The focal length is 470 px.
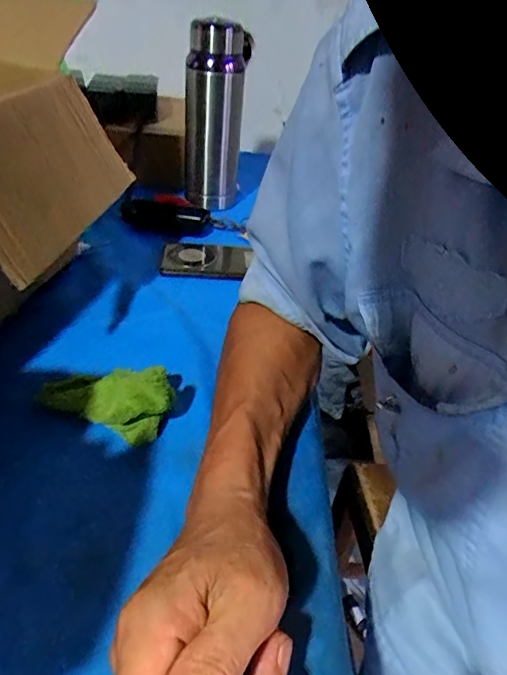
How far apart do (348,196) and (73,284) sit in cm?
33.5

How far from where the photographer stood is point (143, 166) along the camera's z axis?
71.6cm

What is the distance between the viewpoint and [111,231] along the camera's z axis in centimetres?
57.8

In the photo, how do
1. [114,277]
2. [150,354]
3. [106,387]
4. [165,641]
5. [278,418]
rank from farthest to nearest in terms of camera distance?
1. [114,277]
2. [150,354]
3. [106,387]
4. [278,418]
5. [165,641]

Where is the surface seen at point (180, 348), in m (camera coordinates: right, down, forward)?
(-0.070, 0.011, 0.453)

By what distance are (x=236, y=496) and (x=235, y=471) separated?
17 millimetres

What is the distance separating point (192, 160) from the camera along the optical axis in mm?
681

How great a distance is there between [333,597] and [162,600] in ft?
0.416

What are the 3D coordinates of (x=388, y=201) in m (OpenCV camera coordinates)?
(0.073, -0.074, 0.258)

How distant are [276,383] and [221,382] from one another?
0.041 metres

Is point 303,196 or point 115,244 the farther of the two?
point 115,244

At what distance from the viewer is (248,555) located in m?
0.219

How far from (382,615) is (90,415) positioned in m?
0.279

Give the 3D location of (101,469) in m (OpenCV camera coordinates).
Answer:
(-0.111, 0.097, 0.348)

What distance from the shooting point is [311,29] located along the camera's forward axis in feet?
3.170

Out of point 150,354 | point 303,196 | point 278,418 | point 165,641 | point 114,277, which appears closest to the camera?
point 165,641

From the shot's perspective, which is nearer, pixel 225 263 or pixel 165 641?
pixel 165 641

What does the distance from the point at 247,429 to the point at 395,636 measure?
20.8cm

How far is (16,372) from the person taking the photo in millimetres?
406

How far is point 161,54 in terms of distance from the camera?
810 millimetres

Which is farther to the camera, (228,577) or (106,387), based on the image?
(106,387)

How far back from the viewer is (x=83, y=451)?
1.159 ft

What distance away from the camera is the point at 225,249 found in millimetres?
595
